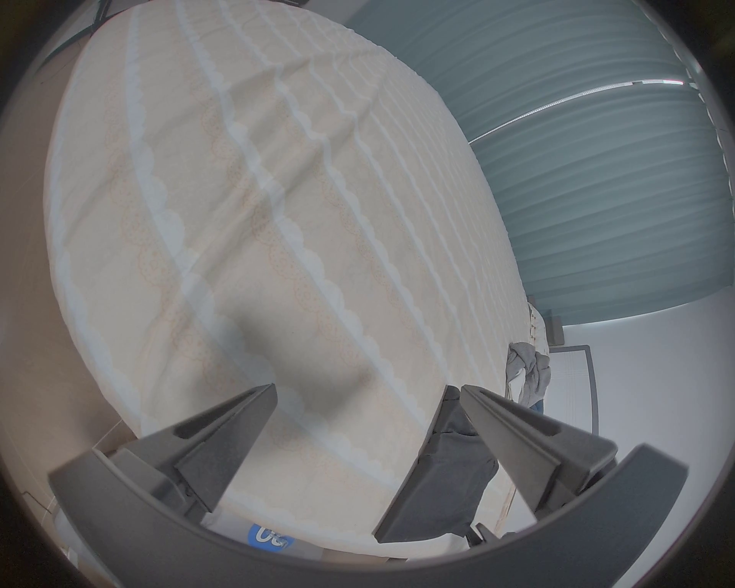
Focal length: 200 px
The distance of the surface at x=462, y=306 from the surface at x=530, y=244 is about 147 cm.
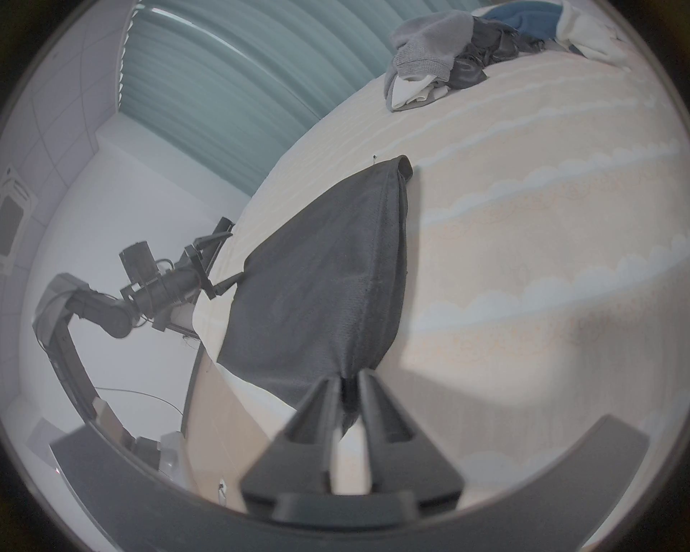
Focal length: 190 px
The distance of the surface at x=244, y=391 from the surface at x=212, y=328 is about 31 cm.
